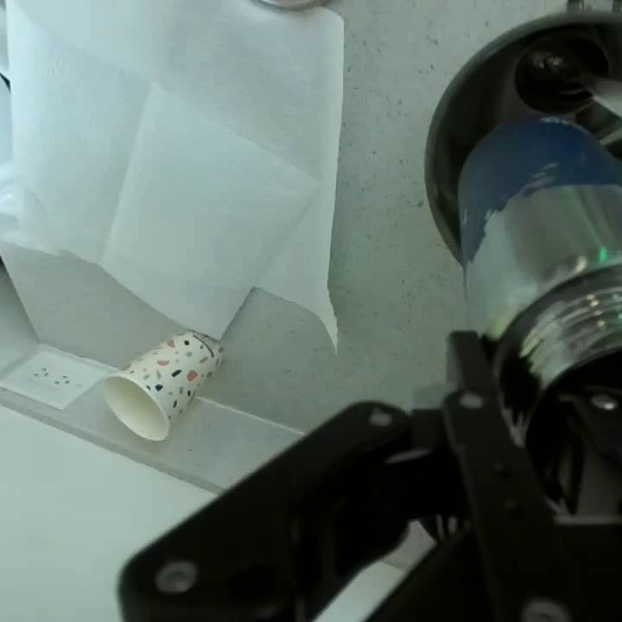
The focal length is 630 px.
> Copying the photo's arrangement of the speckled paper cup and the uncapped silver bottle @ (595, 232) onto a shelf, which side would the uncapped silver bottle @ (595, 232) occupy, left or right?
right
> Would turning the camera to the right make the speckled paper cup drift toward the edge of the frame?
yes
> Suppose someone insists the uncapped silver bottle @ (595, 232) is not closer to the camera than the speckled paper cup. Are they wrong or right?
wrong
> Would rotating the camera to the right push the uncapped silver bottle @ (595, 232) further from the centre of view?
no
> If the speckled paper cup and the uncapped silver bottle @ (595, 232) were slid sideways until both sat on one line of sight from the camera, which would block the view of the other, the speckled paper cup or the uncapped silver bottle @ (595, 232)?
the uncapped silver bottle
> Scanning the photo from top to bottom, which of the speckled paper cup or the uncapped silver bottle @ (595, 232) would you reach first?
the uncapped silver bottle
